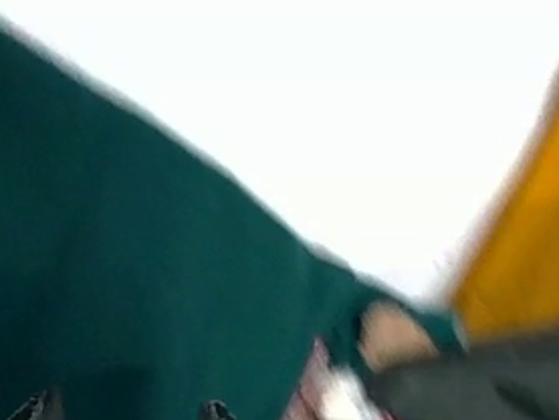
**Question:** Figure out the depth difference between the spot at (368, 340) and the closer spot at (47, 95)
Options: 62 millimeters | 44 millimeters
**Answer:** 62 millimeters

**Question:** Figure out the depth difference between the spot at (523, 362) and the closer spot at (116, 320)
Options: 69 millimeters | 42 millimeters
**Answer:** 42 millimeters

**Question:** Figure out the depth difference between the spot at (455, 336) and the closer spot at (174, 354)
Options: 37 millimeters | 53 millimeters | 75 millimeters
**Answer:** 53 millimeters

